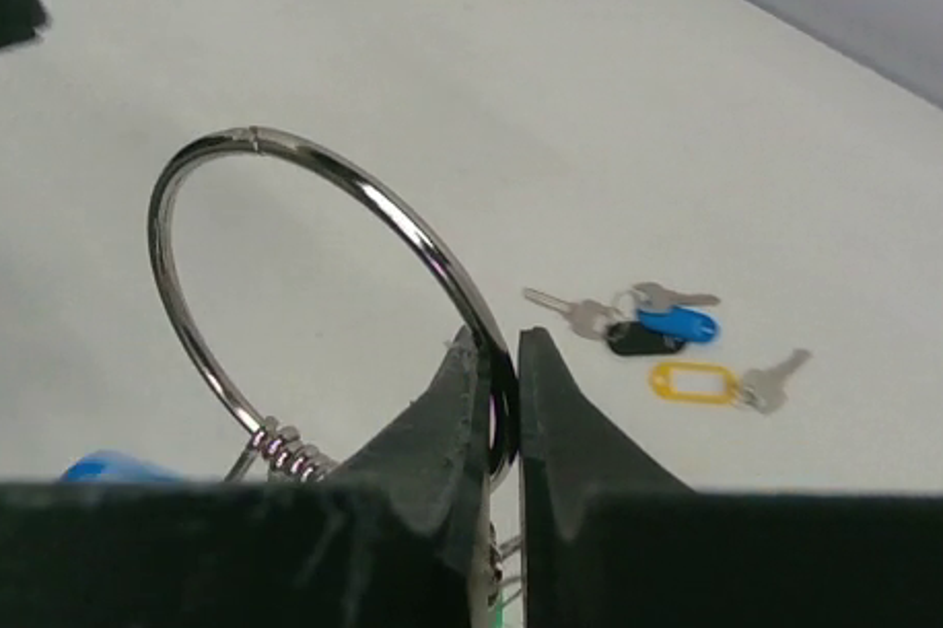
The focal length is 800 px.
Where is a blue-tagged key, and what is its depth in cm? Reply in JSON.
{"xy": [680, 324], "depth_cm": 46.0}
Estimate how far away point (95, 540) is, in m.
0.03
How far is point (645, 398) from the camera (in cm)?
43.6
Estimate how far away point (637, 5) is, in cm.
64.2
